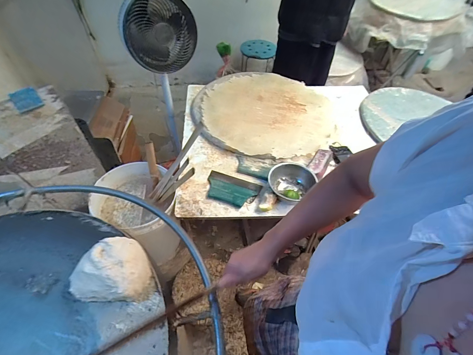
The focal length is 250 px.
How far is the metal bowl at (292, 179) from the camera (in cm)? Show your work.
Edge pixels: (267, 181), (317, 181)
Actual size ≈ 17.5 cm
Apparent size = 317 - 267 = 50 px
Distance from the camera = focal length × actual size / apparent size = 250 × 17.5 / 50 = 87.5 cm
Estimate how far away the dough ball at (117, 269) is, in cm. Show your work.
Edge pixels: (69, 278), (154, 278)
Actual size ≈ 16.4 cm
Apparent size = 154 - 69 = 85 px
Distance from the camera = focal length × actual size / apparent size = 250 × 16.4 / 85 = 48.2 cm
